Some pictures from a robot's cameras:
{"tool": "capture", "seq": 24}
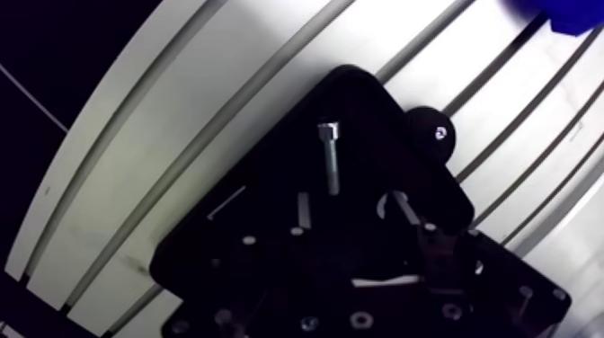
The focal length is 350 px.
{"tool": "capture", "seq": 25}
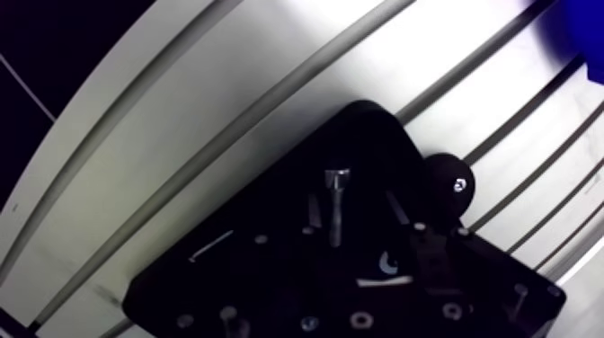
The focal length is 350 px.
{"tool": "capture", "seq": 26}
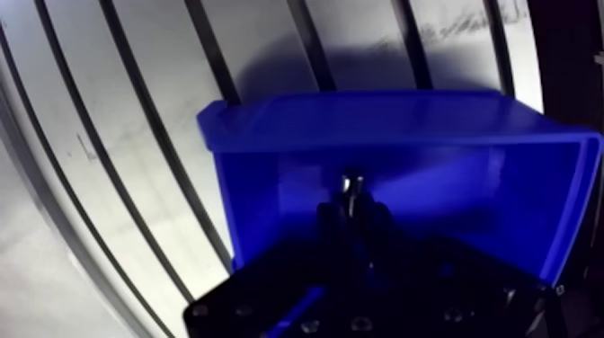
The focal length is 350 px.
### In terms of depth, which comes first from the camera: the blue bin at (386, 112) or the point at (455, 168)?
The blue bin at (386, 112).

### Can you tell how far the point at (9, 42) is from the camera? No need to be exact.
17 cm.

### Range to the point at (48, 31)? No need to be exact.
17 cm.

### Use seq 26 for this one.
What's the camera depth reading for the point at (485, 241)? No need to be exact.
19 cm.

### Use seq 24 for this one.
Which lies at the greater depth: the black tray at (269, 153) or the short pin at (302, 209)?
The black tray.

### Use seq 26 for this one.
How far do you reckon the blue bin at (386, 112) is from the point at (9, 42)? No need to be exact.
25 cm.

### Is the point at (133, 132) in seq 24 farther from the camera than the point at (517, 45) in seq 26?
Yes.

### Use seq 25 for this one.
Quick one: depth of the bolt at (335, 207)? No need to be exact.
17 cm.

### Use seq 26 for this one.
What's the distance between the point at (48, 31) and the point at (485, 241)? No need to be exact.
31 cm.

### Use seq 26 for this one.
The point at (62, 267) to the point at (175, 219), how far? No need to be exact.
14 cm.

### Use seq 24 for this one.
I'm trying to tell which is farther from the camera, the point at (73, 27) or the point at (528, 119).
The point at (528, 119).

